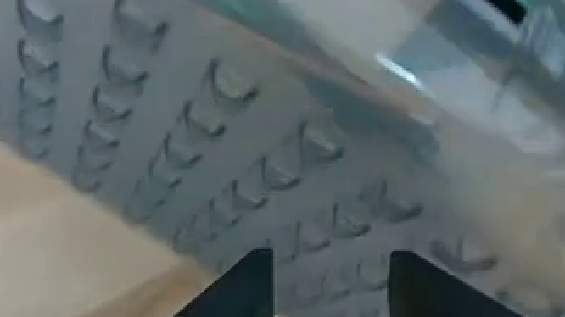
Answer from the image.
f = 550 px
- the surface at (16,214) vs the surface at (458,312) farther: The surface at (16,214)
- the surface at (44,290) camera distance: 18.0cm
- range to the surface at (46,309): 17.8cm
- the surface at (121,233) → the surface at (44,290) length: 3.3cm
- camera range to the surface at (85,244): 19.4cm
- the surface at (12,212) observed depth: 18.8cm
